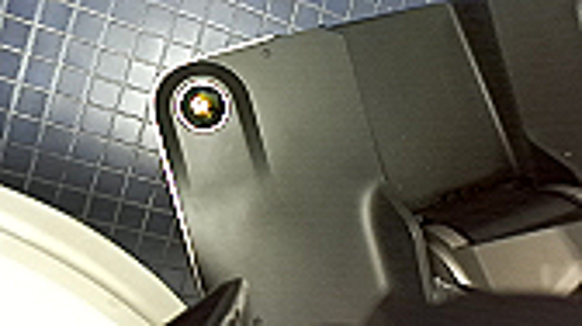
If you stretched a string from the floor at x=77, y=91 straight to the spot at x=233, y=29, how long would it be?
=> 30.8 cm
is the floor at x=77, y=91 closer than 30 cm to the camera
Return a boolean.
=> false
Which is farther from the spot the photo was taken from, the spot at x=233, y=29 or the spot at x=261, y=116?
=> the spot at x=233, y=29
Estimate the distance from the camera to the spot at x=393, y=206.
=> 32.3 cm
